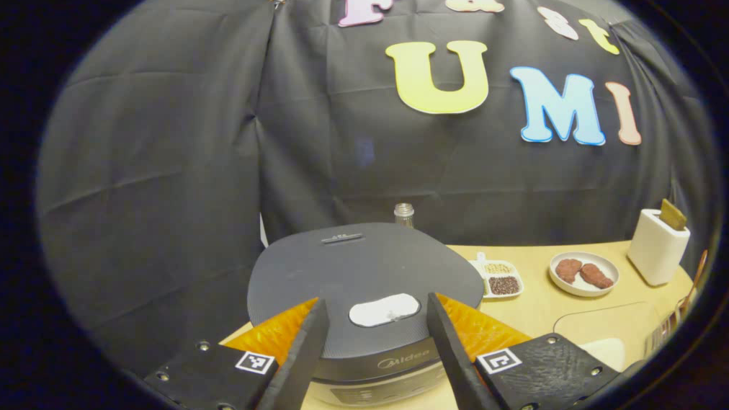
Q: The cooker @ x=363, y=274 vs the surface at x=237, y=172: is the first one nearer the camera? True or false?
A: True.
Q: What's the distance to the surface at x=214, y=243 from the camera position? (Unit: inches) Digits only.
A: 27.6
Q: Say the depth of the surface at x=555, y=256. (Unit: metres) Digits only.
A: 0.427
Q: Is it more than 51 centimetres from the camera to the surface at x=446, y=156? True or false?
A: True.
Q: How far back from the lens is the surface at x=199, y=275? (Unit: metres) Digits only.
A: 0.632
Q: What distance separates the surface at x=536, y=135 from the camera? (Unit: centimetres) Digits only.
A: 56.6
